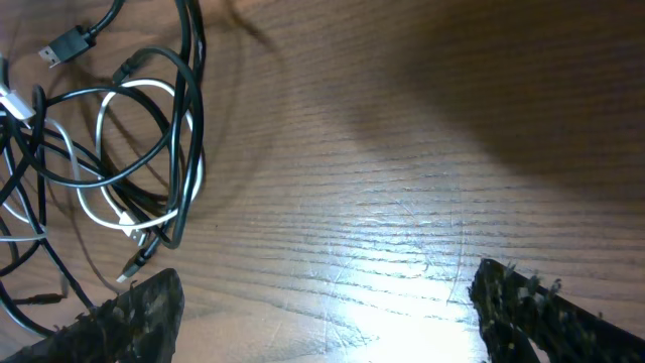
The spot at pixel 366,54 is how far from the camera?
0.151m.
Tell me how far into the scene the spot at pixel 31,16 sits, measured from the camera.
0.248m.
The spot at pixel 104,65 vs the spot at pixel 236,143, which is nearer the lens?
The spot at pixel 236,143.
Less than 0.2m from the camera: is that where the spot at pixel 468,166 is? Answer yes or no.
Yes.
Checking: how far is the spot at pixel 468,166 from the spot at pixel 239,265?
0.142m.
how far away is the spot at pixel 234,94 from the camera in this shot
0.184m.
What is the depth value of the spot at pixel 239,265?
0.202m.
How far is it from the spot at pixel 234,94 over to the spot at pixel 236,143?
0.028m.
